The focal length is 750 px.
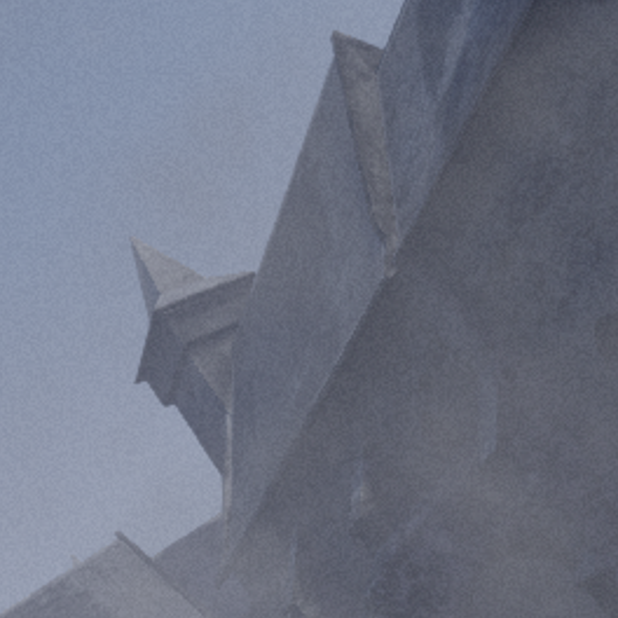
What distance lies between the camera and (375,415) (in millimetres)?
15520

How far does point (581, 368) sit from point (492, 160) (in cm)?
340

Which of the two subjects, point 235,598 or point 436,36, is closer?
point 436,36

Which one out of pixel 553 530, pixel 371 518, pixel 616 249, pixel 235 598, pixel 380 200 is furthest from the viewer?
pixel 235 598

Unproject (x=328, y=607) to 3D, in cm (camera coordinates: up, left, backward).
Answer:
(-643, -39, -1845)

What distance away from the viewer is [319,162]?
18563mm

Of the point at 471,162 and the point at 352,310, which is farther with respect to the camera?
the point at 352,310

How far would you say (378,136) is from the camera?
15.6 m

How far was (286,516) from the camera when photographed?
19.7 m

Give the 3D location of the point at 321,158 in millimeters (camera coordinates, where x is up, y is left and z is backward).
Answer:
(3888, -314, -18390)

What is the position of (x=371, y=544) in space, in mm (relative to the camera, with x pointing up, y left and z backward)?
(-4228, -1128, -15330)

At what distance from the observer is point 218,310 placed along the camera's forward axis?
90.4 feet

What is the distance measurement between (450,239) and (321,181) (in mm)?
6112

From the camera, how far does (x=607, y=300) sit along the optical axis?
11080 millimetres

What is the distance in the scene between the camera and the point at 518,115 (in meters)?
10.8

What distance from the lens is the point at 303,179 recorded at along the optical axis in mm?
20019

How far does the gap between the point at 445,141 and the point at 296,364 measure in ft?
26.4

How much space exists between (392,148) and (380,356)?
4.11m

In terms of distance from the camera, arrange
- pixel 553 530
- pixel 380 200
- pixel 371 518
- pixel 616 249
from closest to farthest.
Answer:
pixel 616 249, pixel 553 530, pixel 380 200, pixel 371 518

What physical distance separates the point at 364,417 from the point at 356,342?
1.89m

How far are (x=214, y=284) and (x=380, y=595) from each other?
18.1 meters

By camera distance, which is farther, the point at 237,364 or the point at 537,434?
the point at 237,364

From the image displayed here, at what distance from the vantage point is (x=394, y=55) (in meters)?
16.0
